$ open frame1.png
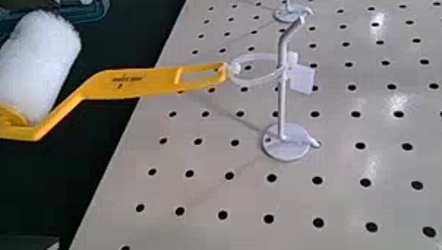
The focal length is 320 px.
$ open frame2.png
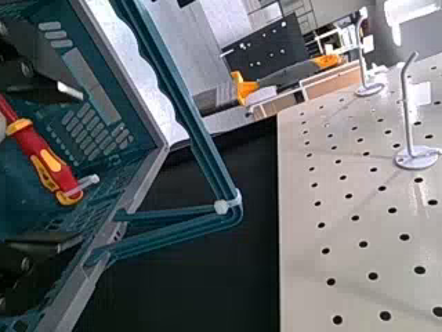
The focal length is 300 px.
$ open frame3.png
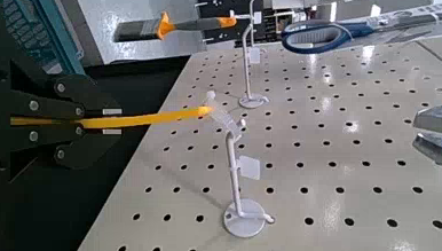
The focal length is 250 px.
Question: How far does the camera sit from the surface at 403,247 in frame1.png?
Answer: 6.7 inches

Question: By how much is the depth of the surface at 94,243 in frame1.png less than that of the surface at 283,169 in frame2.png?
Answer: 6.4 inches

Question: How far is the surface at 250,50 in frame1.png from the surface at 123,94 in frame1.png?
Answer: 6.2 inches

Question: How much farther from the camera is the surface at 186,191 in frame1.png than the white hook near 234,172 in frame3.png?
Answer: 2.2 inches

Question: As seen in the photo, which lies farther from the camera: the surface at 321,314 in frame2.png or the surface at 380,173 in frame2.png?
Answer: The surface at 380,173 in frame2.png

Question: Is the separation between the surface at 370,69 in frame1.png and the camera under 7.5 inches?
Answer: No

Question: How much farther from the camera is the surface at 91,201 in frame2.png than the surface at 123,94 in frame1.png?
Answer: 5.1 inches

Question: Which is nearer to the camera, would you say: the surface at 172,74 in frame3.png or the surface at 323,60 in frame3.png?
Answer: The surface at 323,60 in frame3.png

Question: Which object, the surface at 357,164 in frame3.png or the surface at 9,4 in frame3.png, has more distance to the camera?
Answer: The surface at 9,4 in frame3.png

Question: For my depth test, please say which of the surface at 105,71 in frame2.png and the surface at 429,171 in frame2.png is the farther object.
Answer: The surface at 105,71 in frame2.png

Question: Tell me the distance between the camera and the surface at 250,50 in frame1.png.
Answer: 12.2 inches

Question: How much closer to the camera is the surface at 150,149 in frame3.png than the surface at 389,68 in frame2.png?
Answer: 5.4 inches

